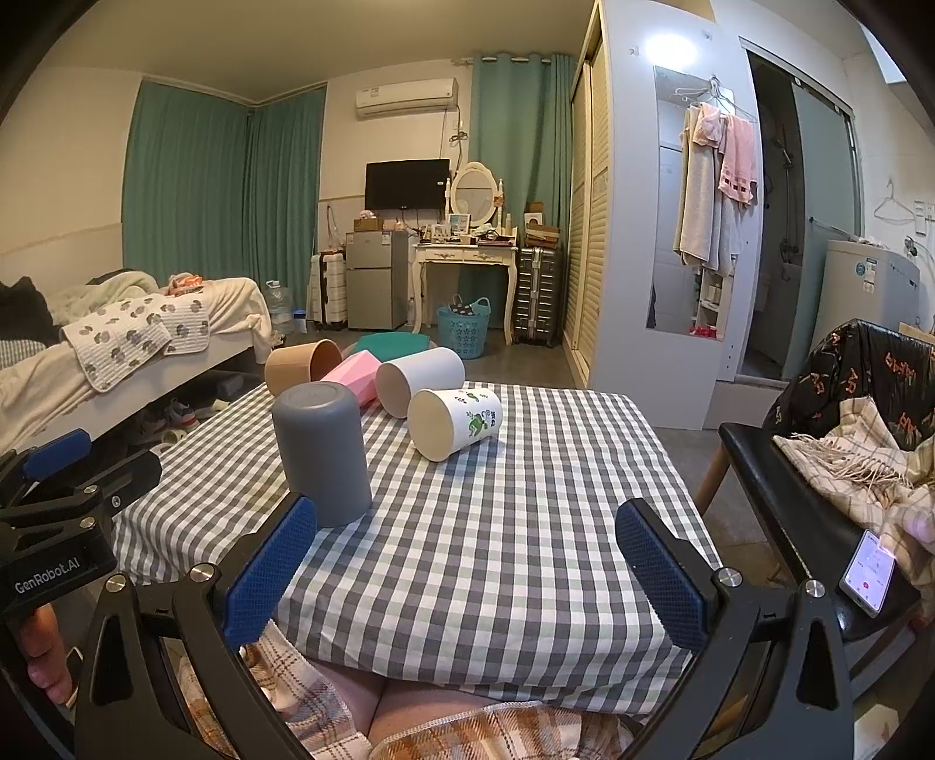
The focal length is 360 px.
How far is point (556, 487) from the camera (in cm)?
31.5
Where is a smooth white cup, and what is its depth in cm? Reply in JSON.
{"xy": [446, 420], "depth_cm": 32.9}
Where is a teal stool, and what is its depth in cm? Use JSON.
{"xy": [387, 346], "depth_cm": 85.6}
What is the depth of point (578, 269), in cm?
214.3
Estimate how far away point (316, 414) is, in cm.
23.0
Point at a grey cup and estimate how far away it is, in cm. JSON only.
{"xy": [316, 418], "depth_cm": 23.0}
